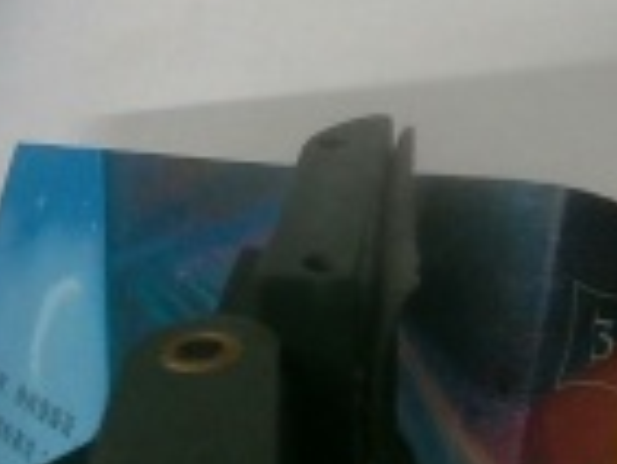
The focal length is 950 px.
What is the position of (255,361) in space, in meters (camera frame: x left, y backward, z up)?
(0.003, -0.071, -0.009)

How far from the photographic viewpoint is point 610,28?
0.545 feet

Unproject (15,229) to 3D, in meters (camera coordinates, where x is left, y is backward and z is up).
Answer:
(0.057, -0.199, 0.001)

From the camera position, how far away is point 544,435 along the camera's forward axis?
0.287 ft

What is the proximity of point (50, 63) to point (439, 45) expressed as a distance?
0.124 meters

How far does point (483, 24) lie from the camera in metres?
0.183

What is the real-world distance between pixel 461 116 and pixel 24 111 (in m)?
0.137

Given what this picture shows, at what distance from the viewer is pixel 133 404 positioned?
0.067 metres

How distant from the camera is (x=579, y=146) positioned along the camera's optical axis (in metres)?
0.165

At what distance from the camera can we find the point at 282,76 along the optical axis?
0.213 meters

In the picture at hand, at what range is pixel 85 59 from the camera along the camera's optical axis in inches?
10.13

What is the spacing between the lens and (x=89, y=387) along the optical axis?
0.570 ft

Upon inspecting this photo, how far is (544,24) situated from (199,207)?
0.073 meters

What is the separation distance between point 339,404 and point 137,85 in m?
0.179

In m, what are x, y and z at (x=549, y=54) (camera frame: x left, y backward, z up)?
(-0.046, -0.173, 0.033)

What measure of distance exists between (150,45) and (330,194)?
0.540ft

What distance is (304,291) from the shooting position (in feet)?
0.245
